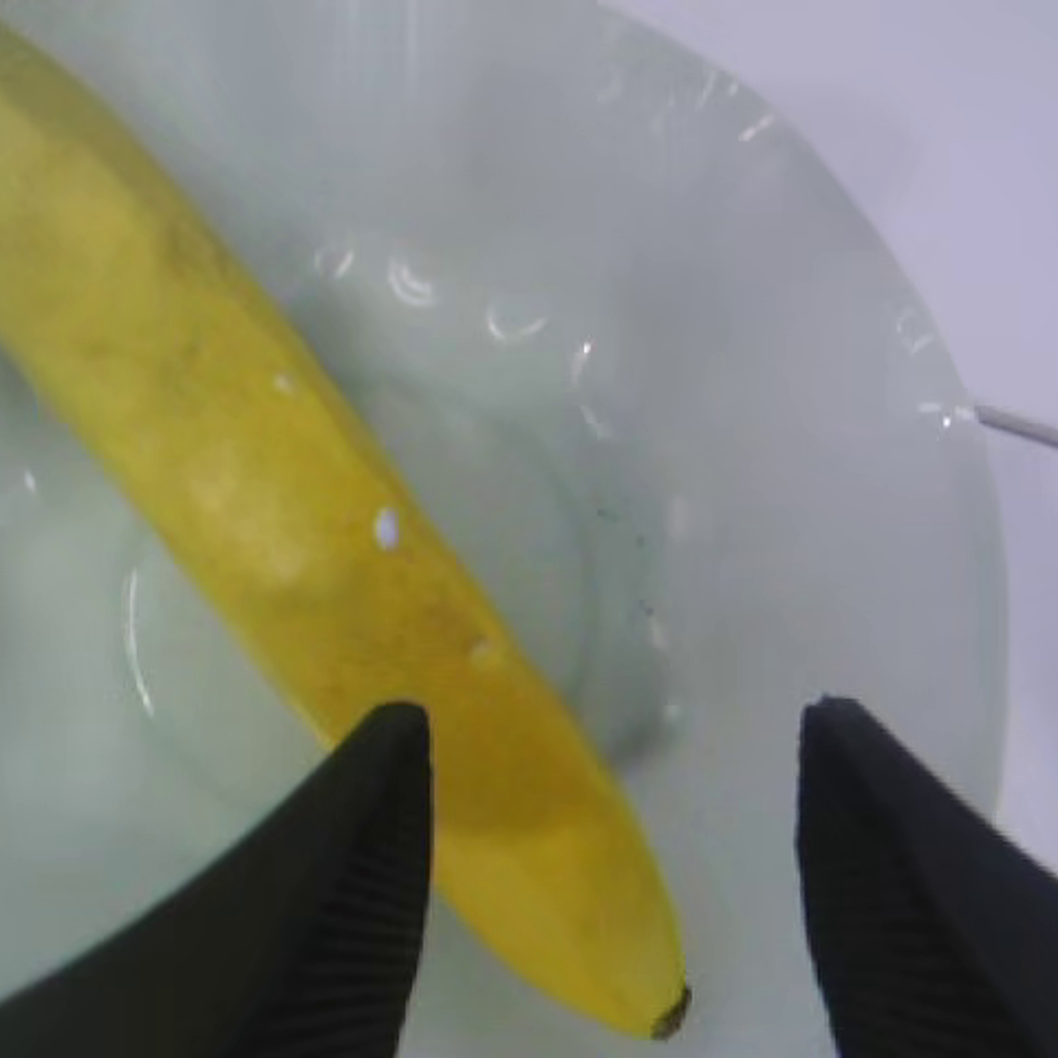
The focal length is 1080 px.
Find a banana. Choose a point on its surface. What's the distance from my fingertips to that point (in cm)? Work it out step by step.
Where the fingertips would meet: at (619, 776), depth: about 12.0 cm
Banana: at (31, 199), depth: about 14.3 cm
Ahead = object depth - fingertip depth = 14.3 - 12.0 = 2.3 cm
Right of the fingertips: about -7.6 cm
Down from the fingertips: about -7.0 cm
Straight-line distance = sqrt(ahead^2 + right^2 + down^2) = sqrt(2.3^2 + (-7.6)^2 + (-7.0)^2) = 10.6 cm
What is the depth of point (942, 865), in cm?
8.3
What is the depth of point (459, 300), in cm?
21.7
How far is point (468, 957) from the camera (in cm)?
20.4
